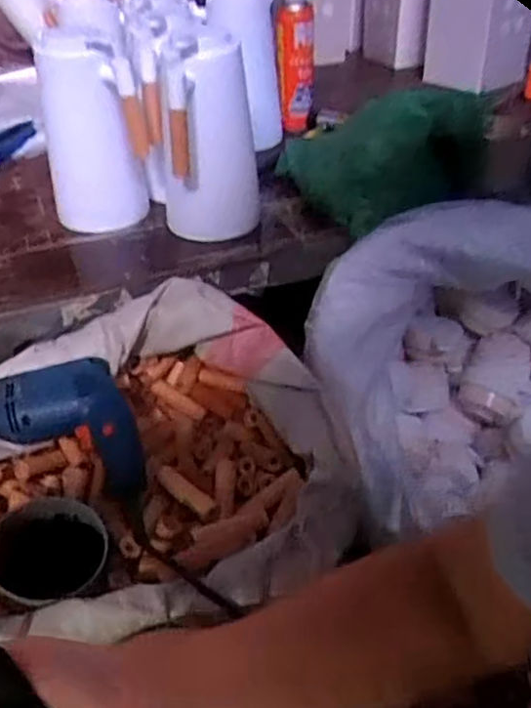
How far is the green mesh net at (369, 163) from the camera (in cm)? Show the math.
Endpoints: (279, 175), (480, 96)
True span ≈ 33.8 cm
Span in pixels = √((480 − 279)² + (175 − 96)²) = 216 px
Focal length ≈ 660 px
Depth = focal length × true span / span in pixels = 660 × 33.8 / 216 = 103.3 cm
